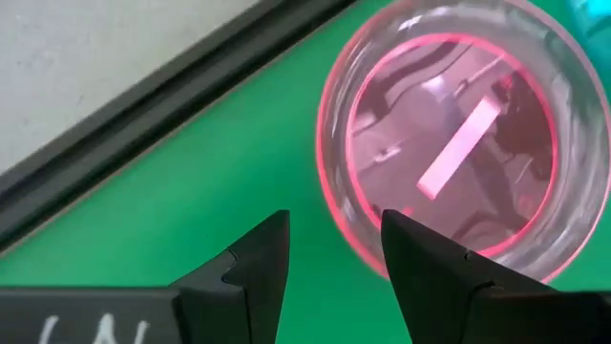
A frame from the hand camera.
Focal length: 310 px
Would you say the point at [242, 109] sits under 400 millimetres away from the camera?
A. Yes
B. No
A

how far the point at [210, 139] from the point at [350, 130]
A. 36 millimetres
B. 19 millimetres
C. 133 millimetres
D. 69 millimetres
D

How far does the camera sit from the point at [193, 97]?
A. 467 millimetres
B. 207 millimetres
C. 311 millimetres
D. 138 millimetres
D

For the point at [210, 139] and the point at [38, 310], how much farther from the camera is the first?
A. 532 millimetres
B. 116 millimetres
C. 54 millimetres
D. 248 millimetres
B

What depth would a depth sensor at the camera report for the point at [150, 48]?
A. 86 millimetres
B. 149 millimetres
B

Estimate the distance from the camera to the point at [181, 213].
A. 303 millimetres
B. 72 millimetres
C. 148 millimetres
C

Looking at this photo, what's the depth of the point at [350, 130]?
A. 75 millimetres
B. 156 millimetres
B

So how far is the point at [242, 109] from the point at [38, 310]?
A. 280 millimetres
B. 128 millimetres
B

